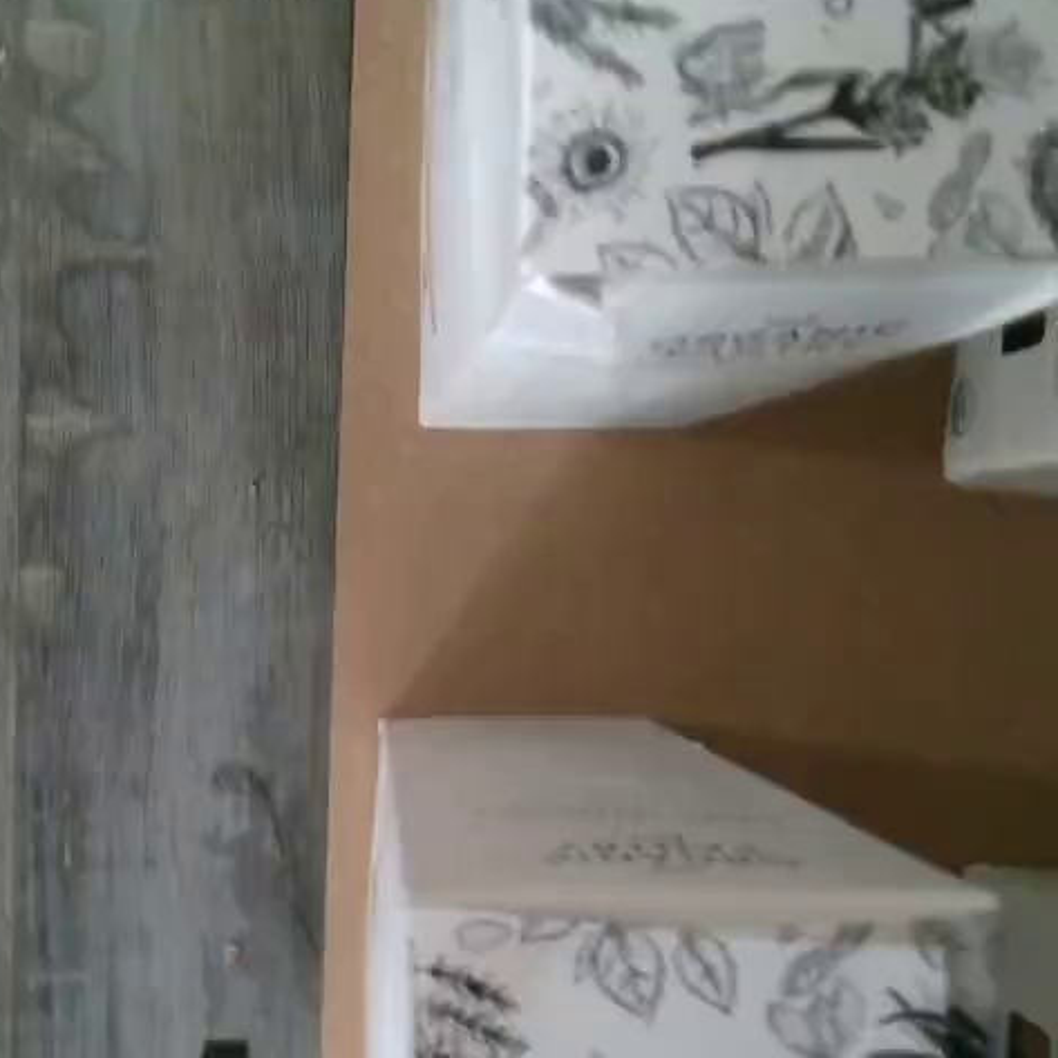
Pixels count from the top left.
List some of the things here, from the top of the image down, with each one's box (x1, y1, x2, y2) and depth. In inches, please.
1. white floral box: [944, 313, 1058, 497], 11.7 in
2. white floral box: [369, 718, 1004, 1058], 5.9 in

